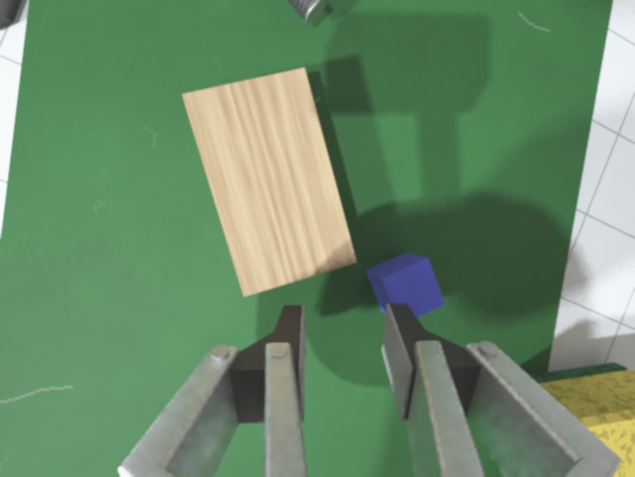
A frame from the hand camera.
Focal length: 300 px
Operator: If you measured from the camera, how much farther would the surface at (x=546, y=321) be than the cube seen at (x=406, y=283)? Give it in millimetres.
Robot: 30 mm
Operator: Estimate the real-world distance between the surface at (x=383, y=264) and the surface at (x=262, y=181). Give it in millimetres.
Robot: 58 mm
Operator: Guess how far the surface at (x=262, y=181) is from the lens. Give it in millimetres.
Robot: 96 mm
Operator: Can you estimate how far the block seen at (x=271, y=179) is from the cube seen at (x=406, y=283)? Give it in millimetres.
Robot: 58 mm
Operator: Depth to the block seen at (x=271, y=179), please. Give it in millimetres.
Robot: 97 mm
Operator: How far off is the surface at (x=65, y=252) from whoever took this picture? Give it in millimetres.
Robot: 107 mm
Operator: the depth at the surface at (x=43, y=212)? Give it in millimetres.
Robot: 106 mm
Operator: If you measured straight from the surface at (x=546, y=321) to the surface at (x=317, y=82) with a ruler, what would you get? Give it in millimetres.
Robot: 143 mm
